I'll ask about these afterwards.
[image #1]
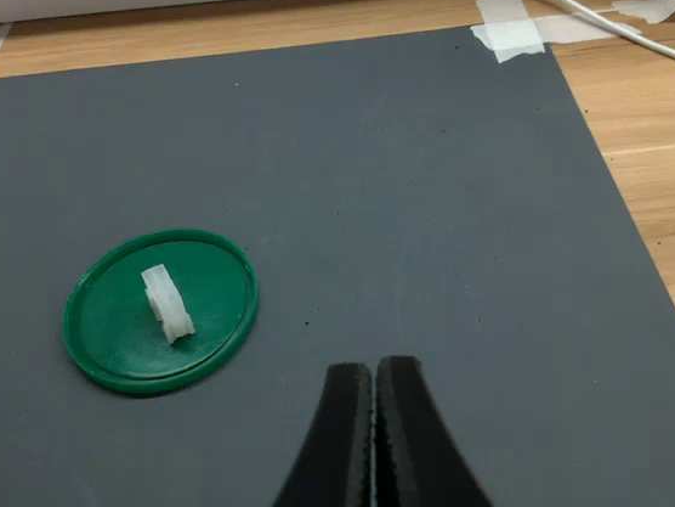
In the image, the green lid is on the left.
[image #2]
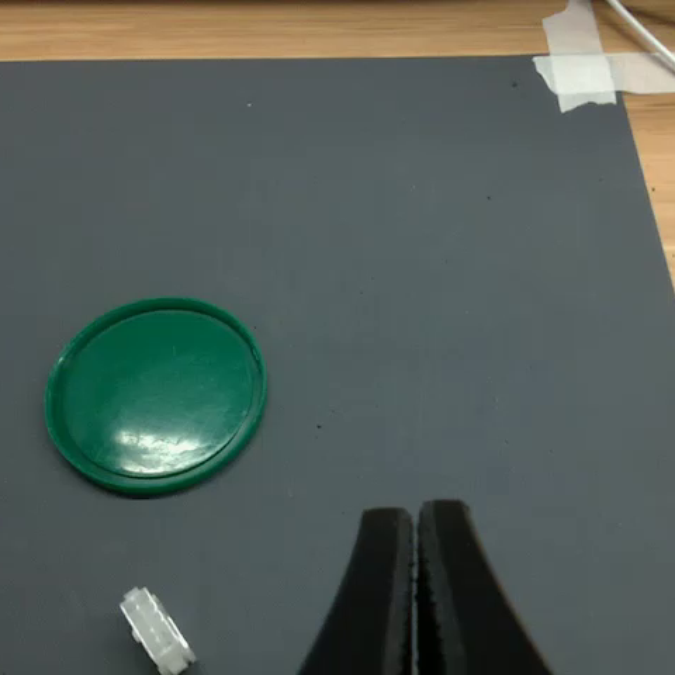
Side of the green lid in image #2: left.
